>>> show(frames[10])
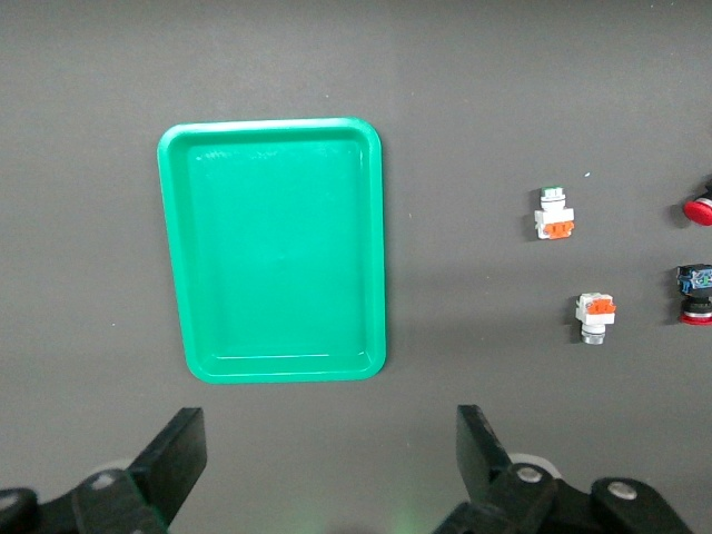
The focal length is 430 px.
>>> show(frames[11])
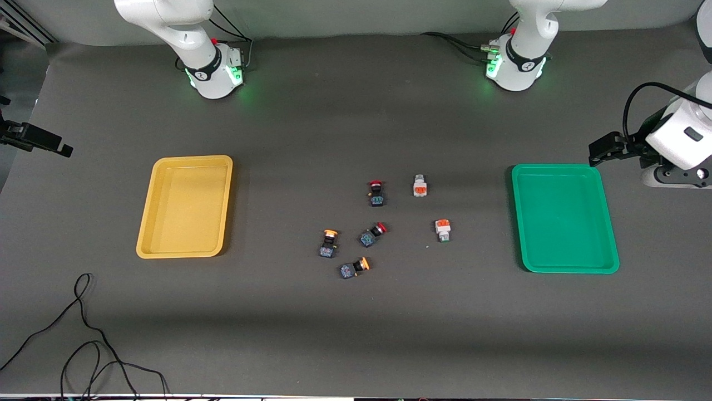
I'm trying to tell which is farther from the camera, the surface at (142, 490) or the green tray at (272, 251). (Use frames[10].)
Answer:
My answer is the green tray at (272, 251).
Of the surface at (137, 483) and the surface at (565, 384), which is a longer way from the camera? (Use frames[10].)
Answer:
I think the surface at (565, 384).
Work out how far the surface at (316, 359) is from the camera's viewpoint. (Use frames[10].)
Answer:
58.8 cm, roughly.
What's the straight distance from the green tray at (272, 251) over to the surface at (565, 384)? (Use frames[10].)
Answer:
About 44.6 cm, straight-line.
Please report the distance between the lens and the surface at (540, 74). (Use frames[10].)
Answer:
Close to 50.9 cm.
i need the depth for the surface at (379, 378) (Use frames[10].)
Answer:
Depth: 60.3 cm.
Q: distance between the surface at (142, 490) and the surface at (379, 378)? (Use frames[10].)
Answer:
Best guess: 50.7 cm.
